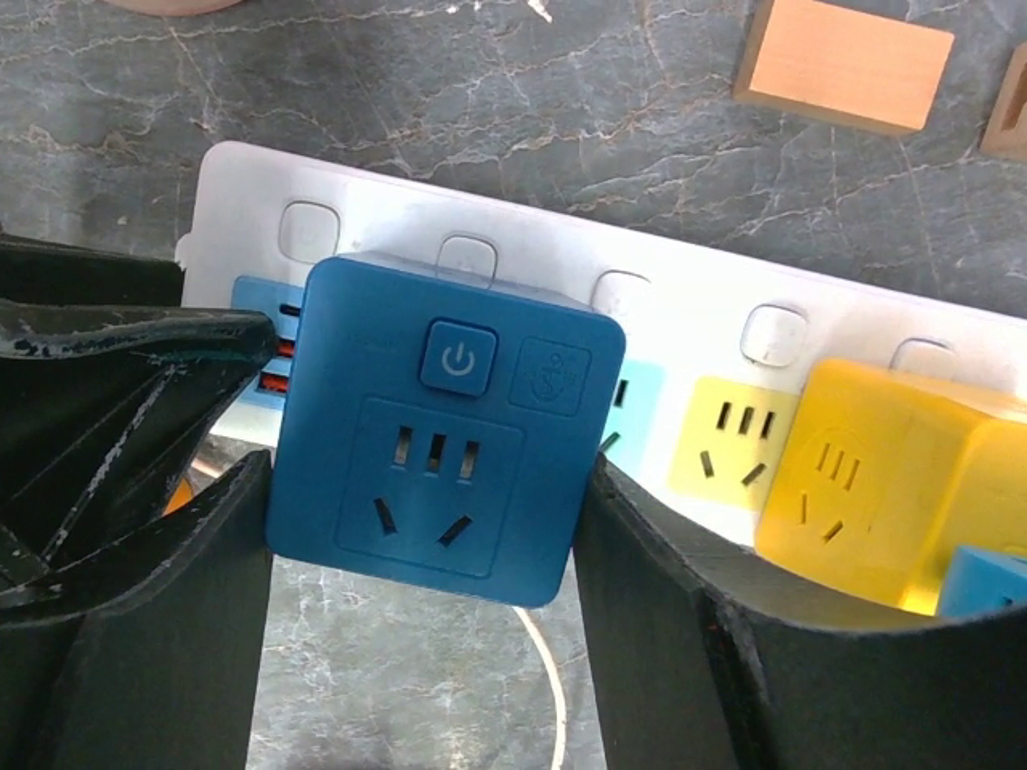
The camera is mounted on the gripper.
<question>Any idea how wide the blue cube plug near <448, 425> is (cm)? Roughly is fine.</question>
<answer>6 centimetres</answer>
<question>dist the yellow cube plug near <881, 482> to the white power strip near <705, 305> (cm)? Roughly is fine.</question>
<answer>6 centimetres</answer>
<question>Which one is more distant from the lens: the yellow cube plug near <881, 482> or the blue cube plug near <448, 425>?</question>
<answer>the yellow cube plug</answer>
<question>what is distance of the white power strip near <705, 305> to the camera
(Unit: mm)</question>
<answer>182 millimetres</answer>
